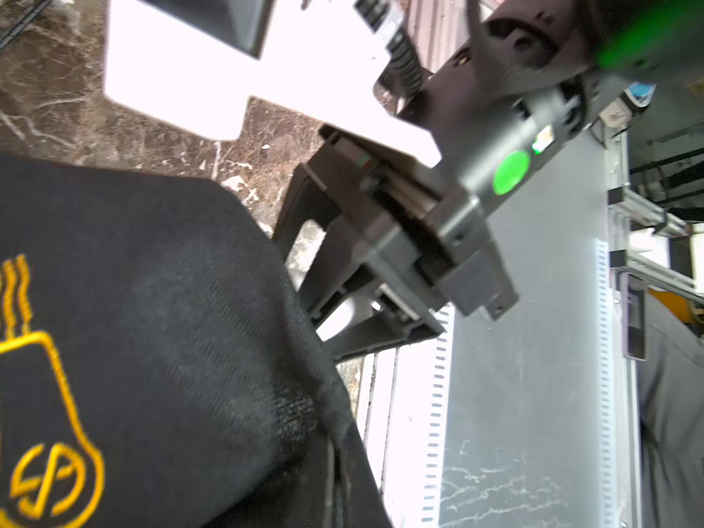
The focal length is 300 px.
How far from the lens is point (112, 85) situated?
0.205 ft

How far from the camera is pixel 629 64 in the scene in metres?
0.09

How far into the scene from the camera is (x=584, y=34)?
92 mm

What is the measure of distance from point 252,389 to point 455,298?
0.07 metres

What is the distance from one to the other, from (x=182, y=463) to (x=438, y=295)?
0.323 ft

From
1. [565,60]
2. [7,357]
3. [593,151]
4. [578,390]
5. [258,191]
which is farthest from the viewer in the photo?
[593,151]

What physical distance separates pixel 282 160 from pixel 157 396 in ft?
0.98

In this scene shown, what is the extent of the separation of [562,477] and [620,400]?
203 millimetres

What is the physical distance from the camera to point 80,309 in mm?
76

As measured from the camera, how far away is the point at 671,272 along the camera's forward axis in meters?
0.66

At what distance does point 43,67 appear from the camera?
0.24 meters

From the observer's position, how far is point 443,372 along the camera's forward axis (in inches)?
15.65

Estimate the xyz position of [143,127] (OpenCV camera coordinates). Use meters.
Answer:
(-0.203, -0.124, 0.275)

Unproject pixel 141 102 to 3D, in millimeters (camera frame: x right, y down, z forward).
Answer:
(-49, -35, 65)

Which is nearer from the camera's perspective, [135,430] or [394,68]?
[135,430]

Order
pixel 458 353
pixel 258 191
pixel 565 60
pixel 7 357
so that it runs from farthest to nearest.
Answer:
pixel 458 353, pixel 258 191, pixel 565 60, pixel 7 357

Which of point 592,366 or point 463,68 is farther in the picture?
point 592,366

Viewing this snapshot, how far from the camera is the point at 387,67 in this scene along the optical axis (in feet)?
0.34

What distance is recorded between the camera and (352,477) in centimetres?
6.7

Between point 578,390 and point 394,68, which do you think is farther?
point 578,390

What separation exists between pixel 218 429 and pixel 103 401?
30 mm

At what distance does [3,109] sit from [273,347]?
1.100ft

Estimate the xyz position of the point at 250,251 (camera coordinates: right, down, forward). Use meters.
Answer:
(-0.032, -0.004, 0.090)
